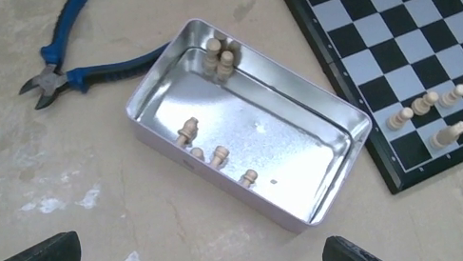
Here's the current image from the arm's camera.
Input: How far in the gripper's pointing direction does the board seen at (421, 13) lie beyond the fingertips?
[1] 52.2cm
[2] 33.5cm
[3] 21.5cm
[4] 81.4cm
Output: 2
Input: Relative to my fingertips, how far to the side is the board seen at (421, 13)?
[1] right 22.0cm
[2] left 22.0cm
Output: 1
